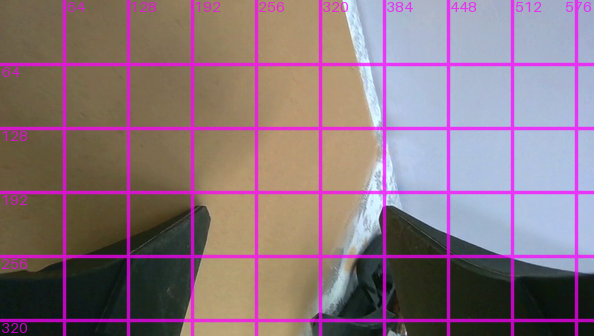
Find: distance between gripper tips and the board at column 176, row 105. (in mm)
72

